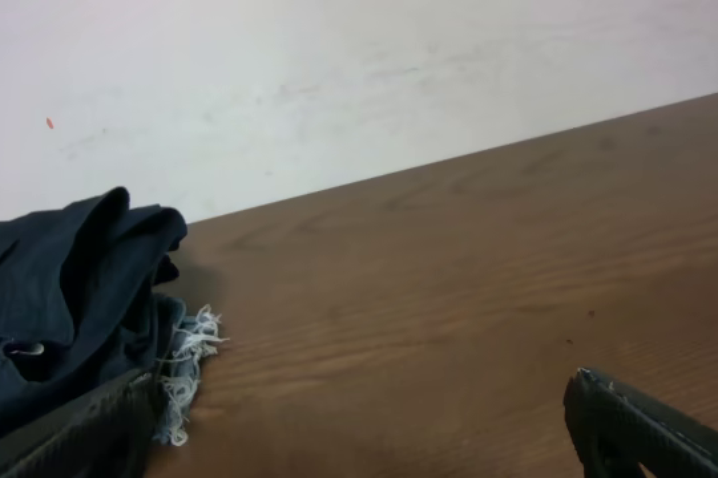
Prompt: So is the navy garment at 51,323 left of the fingers, or right of them?
Response: Confirmed: left.

Prompt: Determine the axial distance between the fingertips and the navy garment at 51,323.
Response: Close to 125mm.

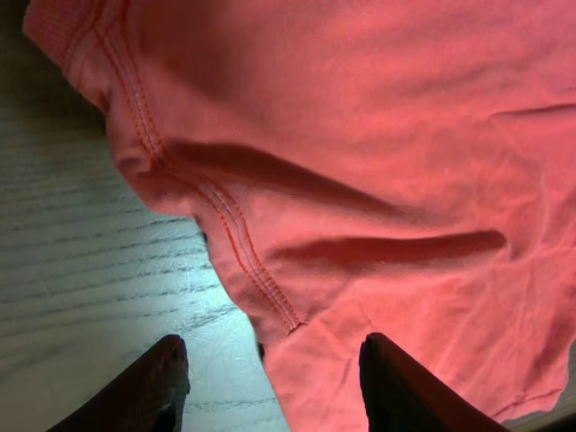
Prompt: So is the coral-red garment at 397,145 left of the fingers, or right of them?
Response: Confirmed: right.

Prompt: Determine the axial distance between the fingertips and the coral-red garment at 397,145.
Response: Close to 99mm.

